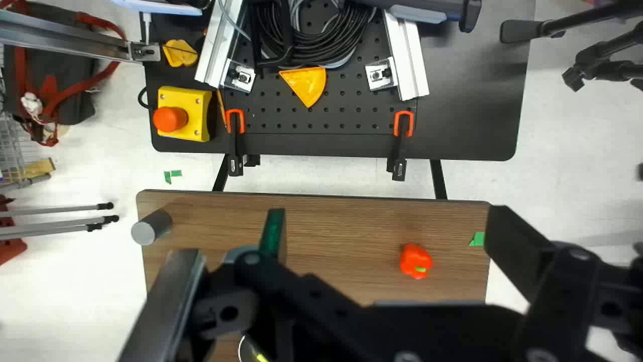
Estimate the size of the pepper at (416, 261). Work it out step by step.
True span ≈ 5.4 cm
Edge pixels: (400, 253), (430, 268)
Span in pixels = √((430 - 400)² + (268 - 253)²) = 34 px
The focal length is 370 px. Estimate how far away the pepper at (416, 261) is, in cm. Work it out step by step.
Distance = focal length × true span / span in pixels = 370 × 5.4 / 34 = 58.8 cm
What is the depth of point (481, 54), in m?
0.56
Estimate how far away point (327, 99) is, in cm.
59.5
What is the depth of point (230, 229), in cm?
68.6
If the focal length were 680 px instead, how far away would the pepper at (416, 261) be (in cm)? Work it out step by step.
Distance = focal length × true span / span in pixels = 680 × 5.4 / 34 = 108.0 cm
